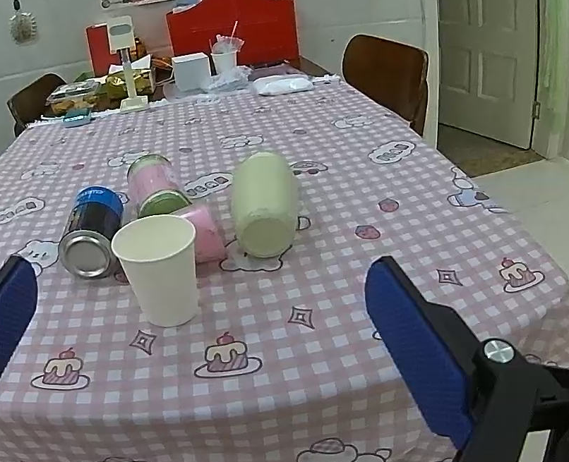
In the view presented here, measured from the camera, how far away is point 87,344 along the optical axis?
0.369 m

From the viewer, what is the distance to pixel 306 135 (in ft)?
2.550

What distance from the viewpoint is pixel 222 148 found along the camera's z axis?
2.454 feet

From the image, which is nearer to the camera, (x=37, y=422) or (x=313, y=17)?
(x=37, y=422)

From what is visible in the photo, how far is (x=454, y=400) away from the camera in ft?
0.279

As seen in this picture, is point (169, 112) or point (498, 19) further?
point (498, 19)

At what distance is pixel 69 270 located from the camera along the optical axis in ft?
1.426

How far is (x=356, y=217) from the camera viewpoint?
1.760ft

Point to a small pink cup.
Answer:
[205,233]

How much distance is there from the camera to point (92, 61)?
49.24 inches

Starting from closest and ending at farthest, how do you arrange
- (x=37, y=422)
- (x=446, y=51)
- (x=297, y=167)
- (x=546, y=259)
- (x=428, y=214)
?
(x=37, y=422) → (x=546, y=259) → (x=428, y=214) → (x=297, y=167) → (x=446, y=51)

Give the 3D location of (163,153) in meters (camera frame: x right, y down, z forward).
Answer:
(-0.216, -0.138, 0.752)

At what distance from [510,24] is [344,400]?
7.941ft

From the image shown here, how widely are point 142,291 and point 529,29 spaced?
7.960ft

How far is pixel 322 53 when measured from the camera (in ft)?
5.151

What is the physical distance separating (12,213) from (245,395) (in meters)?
0.481

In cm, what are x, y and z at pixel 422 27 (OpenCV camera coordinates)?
(60.3, -79.8, 160.0)

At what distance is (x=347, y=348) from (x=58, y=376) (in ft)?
0.814
